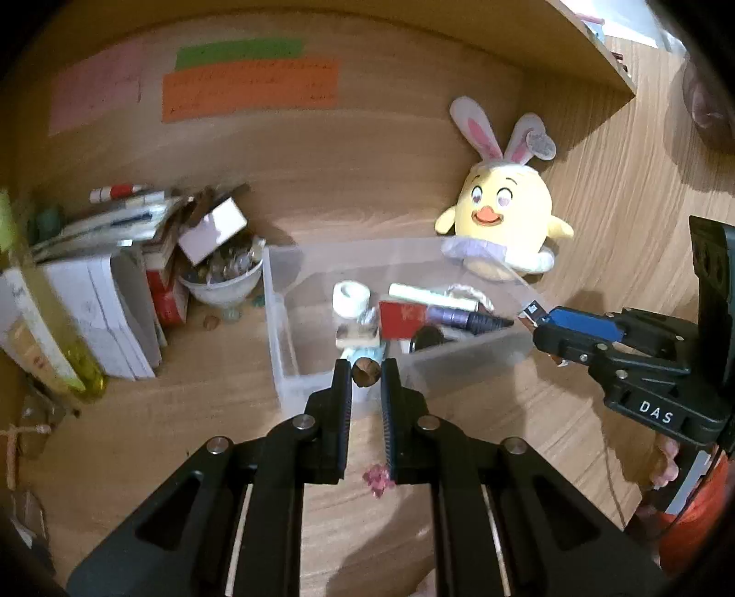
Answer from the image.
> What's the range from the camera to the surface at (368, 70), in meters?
It's about 0.268 m away.
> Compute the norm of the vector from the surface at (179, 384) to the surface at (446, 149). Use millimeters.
It's about 458 mm.
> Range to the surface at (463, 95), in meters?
I'd estimate 0.325 m.
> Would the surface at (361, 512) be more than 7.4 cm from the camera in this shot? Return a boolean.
true
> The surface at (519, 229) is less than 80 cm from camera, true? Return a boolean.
true
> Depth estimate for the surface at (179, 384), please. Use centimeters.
21.4 cm or so.
